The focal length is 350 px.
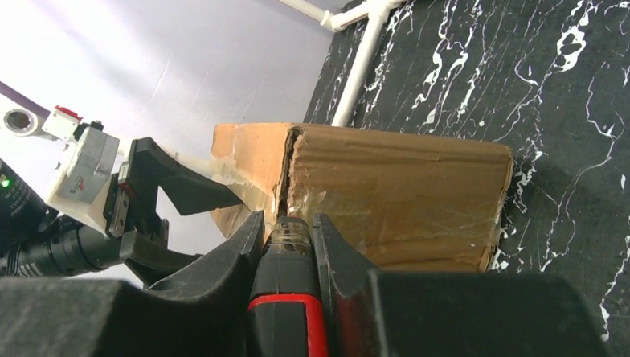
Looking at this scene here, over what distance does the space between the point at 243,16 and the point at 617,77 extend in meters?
0.70

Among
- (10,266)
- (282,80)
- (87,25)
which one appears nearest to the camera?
(10,266)

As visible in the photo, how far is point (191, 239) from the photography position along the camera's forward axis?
0.84m

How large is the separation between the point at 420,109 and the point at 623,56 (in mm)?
217

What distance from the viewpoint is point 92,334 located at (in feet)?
0.11

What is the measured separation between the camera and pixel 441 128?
424 mm

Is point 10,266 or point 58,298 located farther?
point 10,266

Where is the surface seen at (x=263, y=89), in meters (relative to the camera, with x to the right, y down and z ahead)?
(-0.122, -0.211, 0.826)

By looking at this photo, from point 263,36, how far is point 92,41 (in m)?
0.35

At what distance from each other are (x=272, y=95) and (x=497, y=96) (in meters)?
0.57

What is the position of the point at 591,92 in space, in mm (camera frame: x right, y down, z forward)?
(226, -71, 286)

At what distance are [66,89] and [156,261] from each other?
609mm

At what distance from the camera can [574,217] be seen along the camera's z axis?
0.888 feet

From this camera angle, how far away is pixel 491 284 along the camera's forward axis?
3.4cm

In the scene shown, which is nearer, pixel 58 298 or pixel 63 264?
pixel 58 298

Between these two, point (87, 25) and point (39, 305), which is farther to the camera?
point (87, 25)

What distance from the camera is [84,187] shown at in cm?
23.5

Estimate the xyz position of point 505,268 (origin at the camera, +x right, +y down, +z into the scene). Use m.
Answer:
(0.168, 0.079, 0.307)

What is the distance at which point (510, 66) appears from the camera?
1.190ft

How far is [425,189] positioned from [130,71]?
69.1cm

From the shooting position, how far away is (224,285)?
0.07 m

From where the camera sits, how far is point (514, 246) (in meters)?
0.30

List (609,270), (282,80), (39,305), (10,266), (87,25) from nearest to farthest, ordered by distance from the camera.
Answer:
(39,305)
(609,270)
(10,266)
(87,25)
(282,80)
